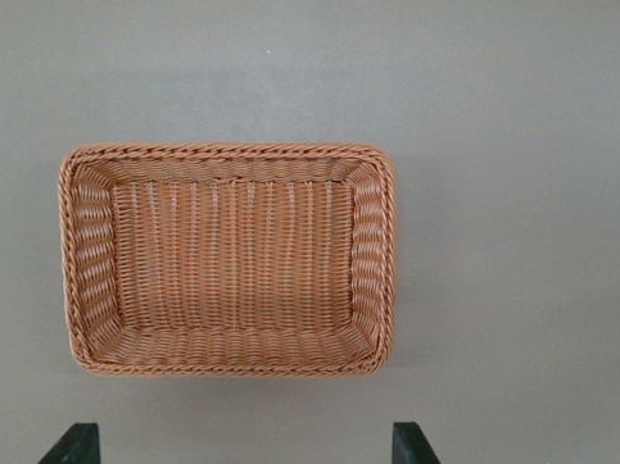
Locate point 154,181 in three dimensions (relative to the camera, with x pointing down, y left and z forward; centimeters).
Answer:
(-5.7, 17.6, 55.5)

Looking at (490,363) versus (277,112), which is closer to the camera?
(277,112)

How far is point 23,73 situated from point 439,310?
0.548 m

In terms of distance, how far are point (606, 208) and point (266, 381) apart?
0.447 metres

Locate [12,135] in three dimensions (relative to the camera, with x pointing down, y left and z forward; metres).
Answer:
(-0.110, 0.338, 0.544)

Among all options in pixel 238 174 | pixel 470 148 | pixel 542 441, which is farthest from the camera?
pixel 542 441

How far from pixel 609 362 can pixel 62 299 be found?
660mm

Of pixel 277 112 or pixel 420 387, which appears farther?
pixel 420 387

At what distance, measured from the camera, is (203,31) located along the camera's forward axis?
547 mm

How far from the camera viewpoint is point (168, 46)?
54.7cm

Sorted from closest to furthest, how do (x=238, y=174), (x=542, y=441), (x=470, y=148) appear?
(x=238, y=174) → (x=470, y=148) → (x=542, y=441)

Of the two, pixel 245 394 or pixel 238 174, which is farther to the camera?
pixel 245 394

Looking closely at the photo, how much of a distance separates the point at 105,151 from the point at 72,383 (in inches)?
11.37

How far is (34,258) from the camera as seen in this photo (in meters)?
0.559

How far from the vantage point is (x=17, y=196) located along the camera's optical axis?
551mm

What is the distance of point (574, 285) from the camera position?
23.77 inches

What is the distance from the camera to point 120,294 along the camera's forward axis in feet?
1.851

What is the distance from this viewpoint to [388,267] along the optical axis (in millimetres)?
521

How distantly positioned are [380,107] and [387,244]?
0.527 feet

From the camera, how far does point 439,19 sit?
56.3 cm

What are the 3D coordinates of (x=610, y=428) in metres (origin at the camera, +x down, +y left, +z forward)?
(0.243, -0.369, 0.625)

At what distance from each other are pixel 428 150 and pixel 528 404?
33.3cm

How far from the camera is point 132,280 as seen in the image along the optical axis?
0.564 meters
